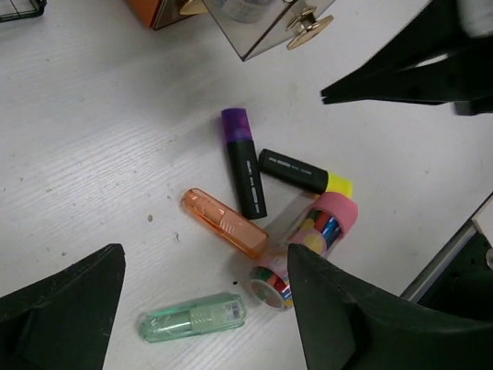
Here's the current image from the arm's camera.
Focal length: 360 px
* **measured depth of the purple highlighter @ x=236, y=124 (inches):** 13.0
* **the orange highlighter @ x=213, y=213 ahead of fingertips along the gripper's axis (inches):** 4.3
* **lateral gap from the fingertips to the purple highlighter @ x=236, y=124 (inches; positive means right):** +0.9
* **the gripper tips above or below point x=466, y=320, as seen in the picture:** above
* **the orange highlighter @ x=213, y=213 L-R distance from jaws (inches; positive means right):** +0.1
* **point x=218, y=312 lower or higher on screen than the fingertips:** lower
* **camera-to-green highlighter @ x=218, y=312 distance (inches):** 11.3
